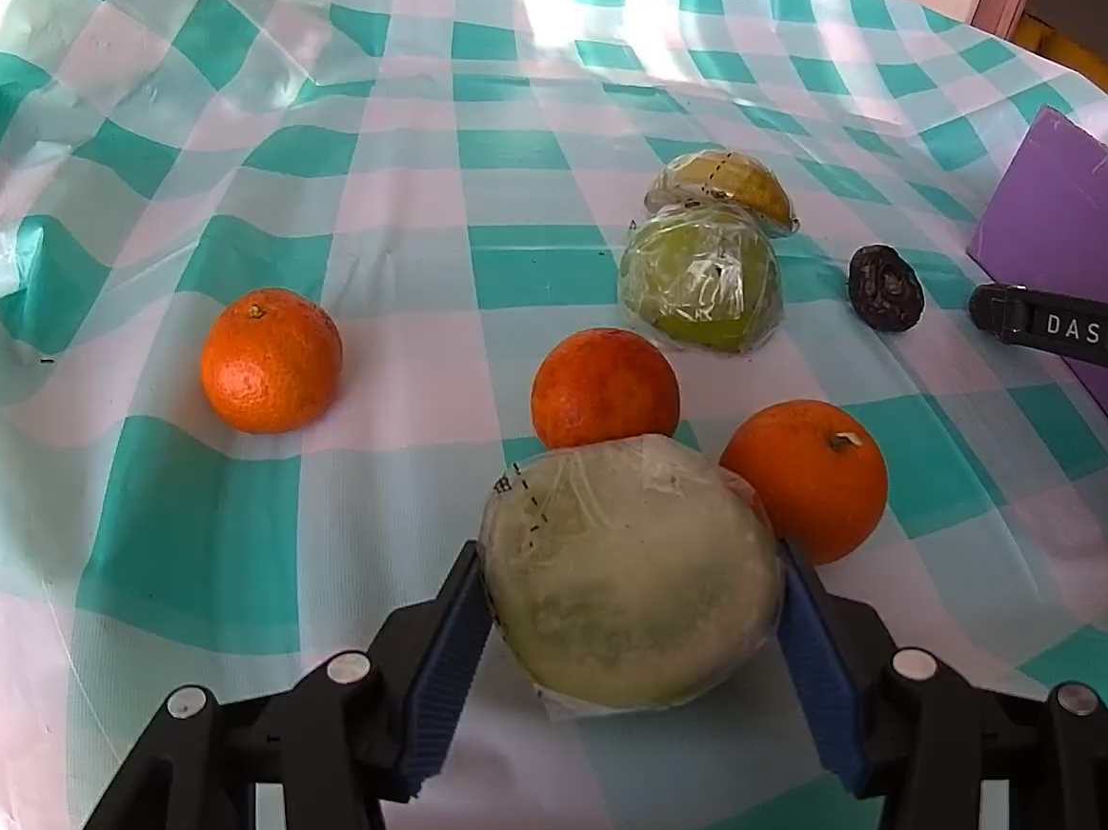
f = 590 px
Query: Compare the true physical dimensions of the plastic-wrapped green fruit seen at (x=696, y=270) and the dark brown wrinkled fruit seen at (x=887, y=300). Which is smaller?
(A) the dark brown wrinkled fruit
(B) the plastic-wrapped green fruit
Result: A
Query: In the camera view, which way is the purple-rimmed box seen at (x=1073, y=219) from the dark brown wrinkled fruit seen at (x=887, y=300): left or right?
(A) left
(B) right
Result: B
Query: To get the purple-rimmed box seen at (x=1073, y=219) over to the plastic-wrapped green fruit seen at (x=696, y=270), would it have to go right or left in the image?
(A) left
(B) right
Result: A
